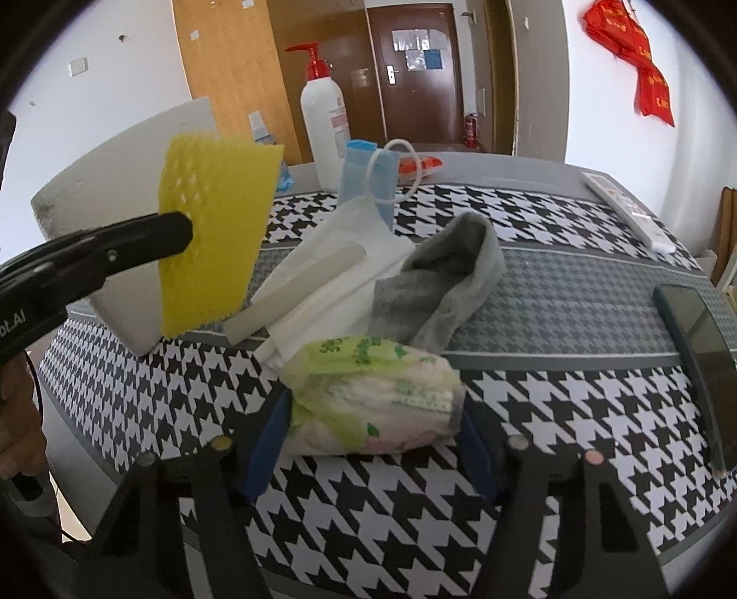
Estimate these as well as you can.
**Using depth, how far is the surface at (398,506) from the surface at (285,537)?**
0.051 meters.

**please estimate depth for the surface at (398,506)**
0.097 meters.

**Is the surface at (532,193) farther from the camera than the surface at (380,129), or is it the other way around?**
The surface at (380,129).

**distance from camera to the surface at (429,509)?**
0.093 meters.

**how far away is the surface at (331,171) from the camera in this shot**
0.305 meters.

